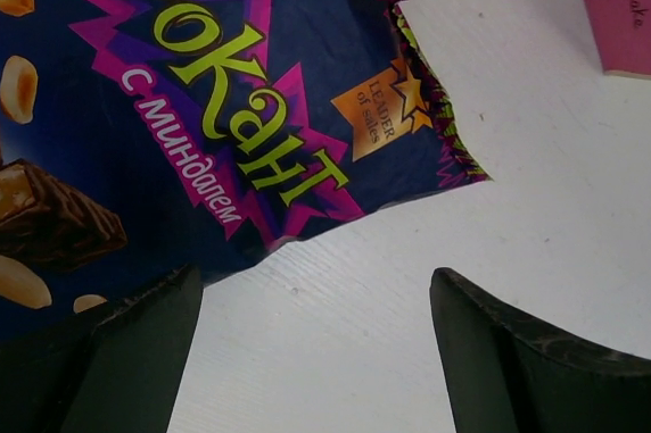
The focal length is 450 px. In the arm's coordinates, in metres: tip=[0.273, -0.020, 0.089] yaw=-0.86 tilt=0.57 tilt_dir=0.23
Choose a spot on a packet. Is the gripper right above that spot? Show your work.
Packet: pixel (209, 107)
Going straight down, the gripper lands at: (293, 238)
Error right in the image: about -0.028 m
Error up in the image: about 0.055 m
Image right, in the arm's axes = (cos(yaw), sin(yaw)) = (cos(-0.86), sin(-0.86)) = (0.652, -0.758)
Image up, in the arm's axes = (-sin(yaw), cos(yaw)) = (0.758, 0.652)
Move = error right * image right + error up * image up = -0.028 * (0.652, -0.758) + 0.055 * (0.758, 0.652) = (0.023, 0.057) m
Target = tip + move = (0.273, -0.020) + (0.023, 0.057) = (0.296, 0.037) m
Length of the move = sqrt(0.023^2 + 0.057^2) = 0.061 m
Lined up (within 0.02 m)? 0.061 >= 0.02, so no
